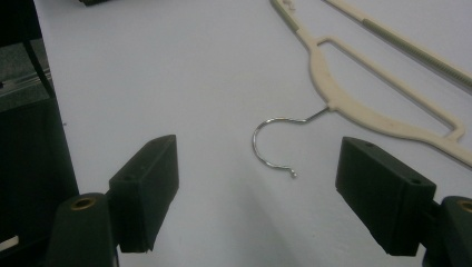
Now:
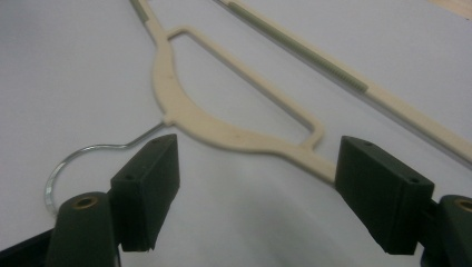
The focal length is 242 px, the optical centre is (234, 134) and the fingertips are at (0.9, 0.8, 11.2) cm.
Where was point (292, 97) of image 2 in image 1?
[431, 100]
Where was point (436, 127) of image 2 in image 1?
out of view
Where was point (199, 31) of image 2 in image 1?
[342, 41]
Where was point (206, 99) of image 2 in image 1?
[357, 95]
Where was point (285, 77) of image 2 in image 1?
[422, 84]
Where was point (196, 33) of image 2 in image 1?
[339, 43]
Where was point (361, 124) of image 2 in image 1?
out of view
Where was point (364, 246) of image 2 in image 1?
out of view
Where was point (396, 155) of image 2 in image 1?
out of view
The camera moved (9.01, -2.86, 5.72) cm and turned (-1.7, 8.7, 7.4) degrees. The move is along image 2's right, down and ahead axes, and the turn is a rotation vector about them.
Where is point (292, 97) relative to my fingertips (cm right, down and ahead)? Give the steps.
Match in image 1: (431, 100)
Lens distortion: small
Corrected for the turn = (431, 100) rotated by (1.7, -8.7, -7.4) degrees = (372, 76)
Shift in x = 372 - 292 = 80 px
Pixels from centre = 372 - 234 = 138 px
Depth = (focal length × move right - pixels from centre × move ahead) / shift = (242 × 9.01 - 138 × 5.72) / 80 = (2180.42 - 789.36) / 80 = 1391.06 / 80 = 17.4 cm
Right of the camera = (x - centre x) × depth / focal length = (292 - 234) × 17.4 / 242 = 4.2 cm
Down from the camera = (y - centre y) × depth / focal length = (97 - 134) × 17.4 / 242 = -2.7 cm
From the fingertips = (right, down, depth) - fingertips = (4.2, -2.7, 17.4) - (0.9, 0.8, 11.2) = (3.3, -3.5, 6.2) cm
Between the fingers? no
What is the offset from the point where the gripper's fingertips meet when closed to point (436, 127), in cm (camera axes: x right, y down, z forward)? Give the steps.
Match in image 1: out of view, so can't triangulate
Depth ≈ 15.6 cm
Right of the camera ≈ 13.2 cm
Down from the camera ≈ -0.5 cm
From the fingertips = (right, down, depth) - fingertips = (13.2, -0.5, 15.6) - (0.9, 0.8, 11.2) = (12.3, -1.3, 4.4) cm
Between the fingers? no
